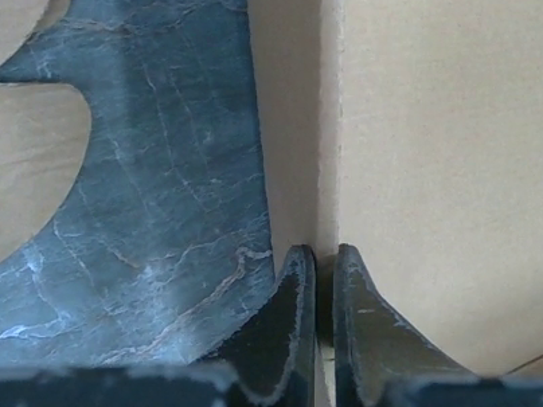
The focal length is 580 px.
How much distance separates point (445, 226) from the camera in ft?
0.752

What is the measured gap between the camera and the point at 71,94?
0.177 m

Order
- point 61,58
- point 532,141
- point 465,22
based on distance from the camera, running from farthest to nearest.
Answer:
point 532,141 > point 465,22 > point 61,58

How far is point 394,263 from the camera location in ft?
0.731

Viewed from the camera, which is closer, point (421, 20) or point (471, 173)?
point (421, 20)

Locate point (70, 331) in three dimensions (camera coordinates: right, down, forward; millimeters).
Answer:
(-64, 41, 197)

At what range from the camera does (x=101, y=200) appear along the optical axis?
19.7 cm

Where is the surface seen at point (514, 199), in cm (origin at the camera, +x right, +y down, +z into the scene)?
(10.5, -0.2, 24.2)

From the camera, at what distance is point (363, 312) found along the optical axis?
0.099 metres

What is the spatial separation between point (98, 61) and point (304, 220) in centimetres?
9.4

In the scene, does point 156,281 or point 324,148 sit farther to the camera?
point 156,281

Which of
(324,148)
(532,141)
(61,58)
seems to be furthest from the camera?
(532,141)

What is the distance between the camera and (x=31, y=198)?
0.588ft

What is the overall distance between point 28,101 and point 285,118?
0.077 metres

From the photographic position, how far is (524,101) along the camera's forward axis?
0.758ft

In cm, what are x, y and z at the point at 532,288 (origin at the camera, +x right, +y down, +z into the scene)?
(12.2, 4.0, 26.1)

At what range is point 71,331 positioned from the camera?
198 millimetres

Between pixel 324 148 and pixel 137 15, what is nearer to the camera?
pixel 324 148

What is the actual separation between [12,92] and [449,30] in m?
0.147

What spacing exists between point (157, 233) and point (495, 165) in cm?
13.7

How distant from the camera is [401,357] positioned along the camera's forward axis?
79mm

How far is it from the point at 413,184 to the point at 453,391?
191mm
